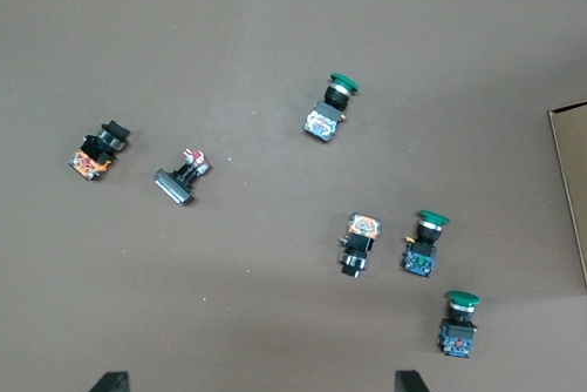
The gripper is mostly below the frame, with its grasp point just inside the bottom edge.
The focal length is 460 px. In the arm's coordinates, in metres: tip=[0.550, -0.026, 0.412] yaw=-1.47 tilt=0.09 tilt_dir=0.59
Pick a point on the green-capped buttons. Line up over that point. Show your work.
Green-capped buttons: at (430, 241)
Where the gripper would land: (294, 254)
Gap right in the image ≈ 0.172 m
Gap up in the image ≈ 0.018 m
Image right, in the arm's axes = (cos(yaw), sin(yaw)) = (cos(-1.47), sin(-1.47)) = (0.101, -0.995)
Image up, in the arm's axes = (-sin(yaw), cos(yaw)) = (0.995, 0.101)
Move = gap right × image right + gap up × image up = 0.172 × (0.101, -0.995) + 0.018 × (0.995, 0.101) = (0.035, -0.169) m
New position = tip + move = (0.550, -0.026) + (0.035, -0.169) = (0.585, -0.195) m
Distance to move = √(0.035² + (-0.169)²) = 0.173 m
Lined up to begin with (within 0.02 m)? 0.173 ≥ 0.02, so no
